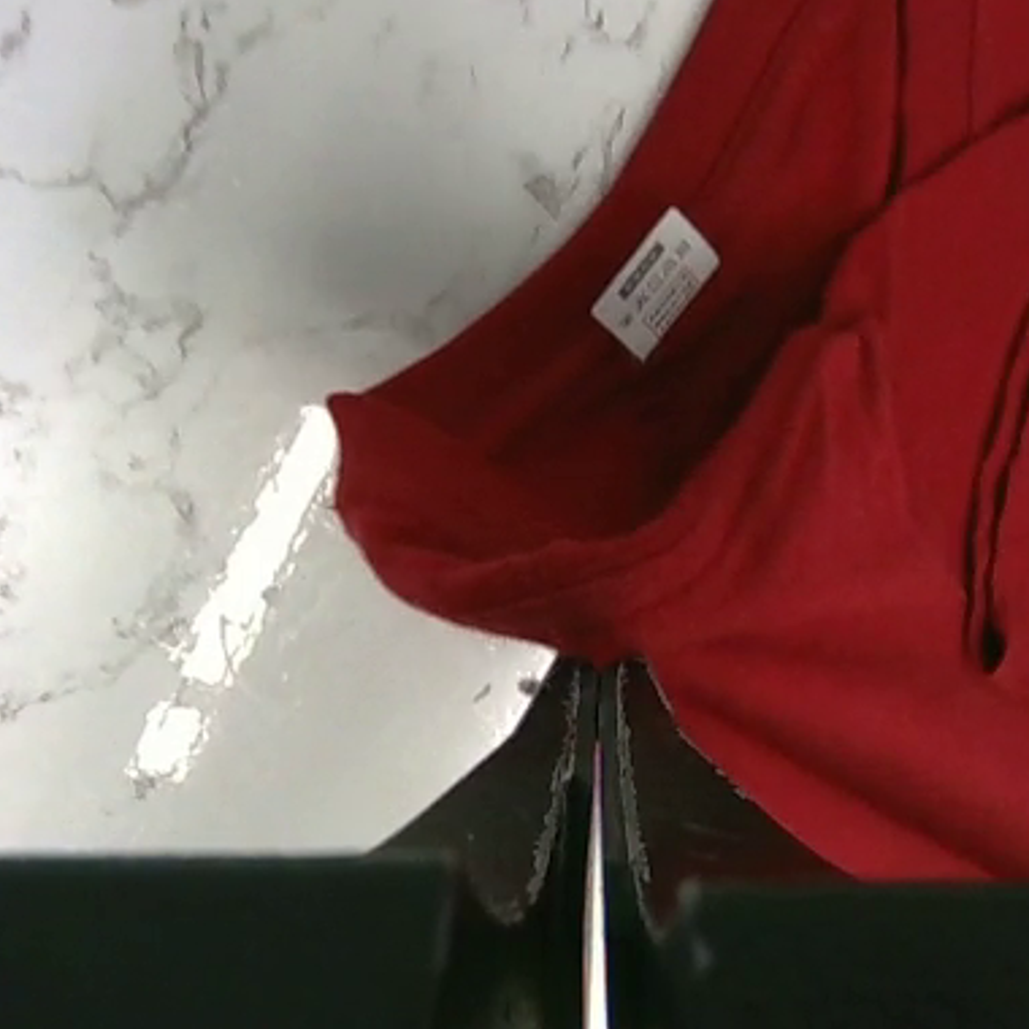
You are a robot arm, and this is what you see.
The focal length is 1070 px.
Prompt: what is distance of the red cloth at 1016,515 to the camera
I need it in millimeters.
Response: 282 millimeters.

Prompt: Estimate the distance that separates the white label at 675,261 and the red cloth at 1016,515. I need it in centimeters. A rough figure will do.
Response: 13 centimeters.

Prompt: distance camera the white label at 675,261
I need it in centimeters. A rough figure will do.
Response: 21 centimeters.

